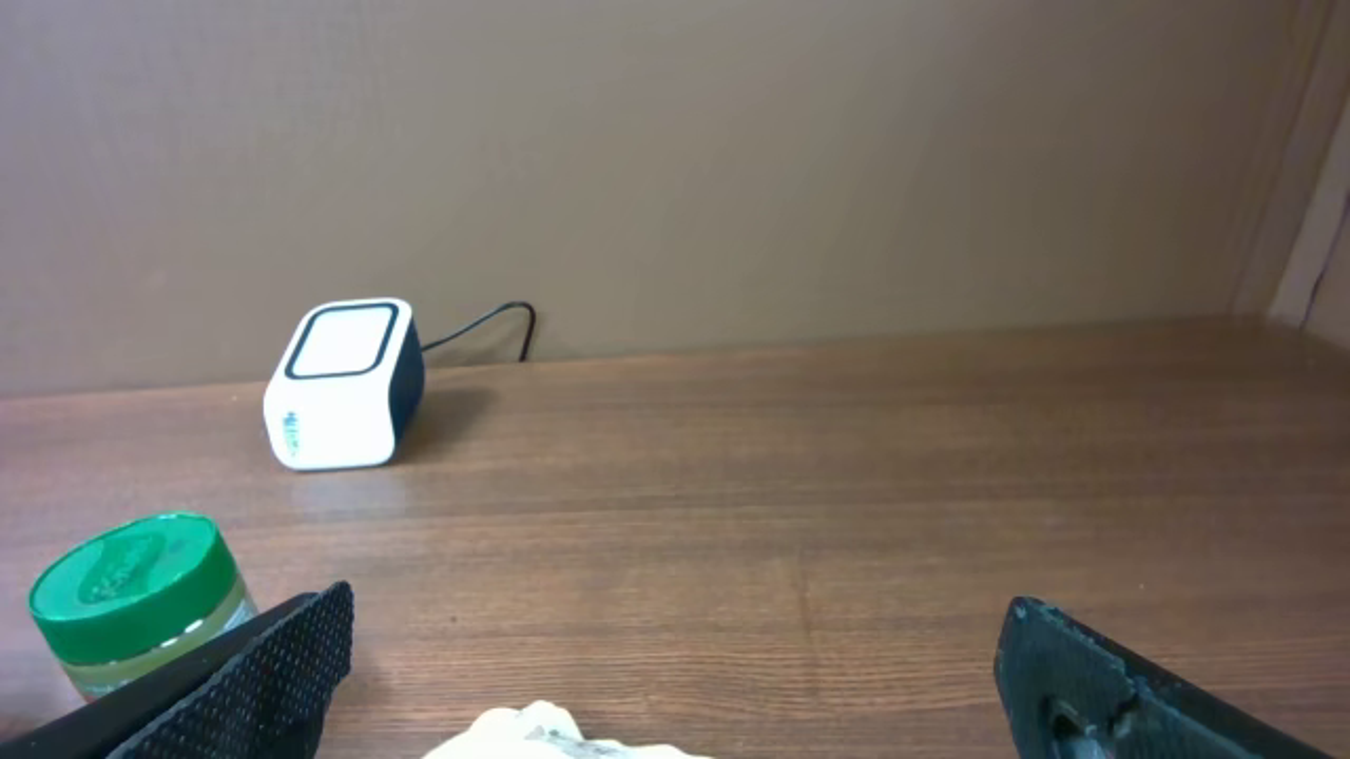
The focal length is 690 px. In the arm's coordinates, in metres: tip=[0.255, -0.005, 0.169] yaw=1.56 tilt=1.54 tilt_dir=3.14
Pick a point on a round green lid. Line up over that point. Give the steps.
Round green lid: at (142, 580)
Going straight down, the gripper lands: below the picture
Gap right in the picture ≈ -0.214 m
Gap up in the picture ≈ 0.131 m
Picture right, in the arm's axes = (cos(yaw), sin(yaw)) = (cos(1.56), sin(1.56)) = (0.011, 1.000)
Picture up, in the arm's axes = (-sin(yaw), cos(yaw)) = (-1.000, 0.011)
Move = gap right × picture right + gap up × picture up = -0.214 × (0.011, 1.000) + 0.131 × (-1.000, 0.011) = (-0.133, -0.213) m
New position = tip + move = (0.255, -0.005) + (-0.133, -0.213) = (0.122, -0.218) m
Length of the move = √((-0.133)² + (-0.213)²) = 0.251 m
Already lined up (within 0.02 m)? 0.251 ≥ 0.02, so no
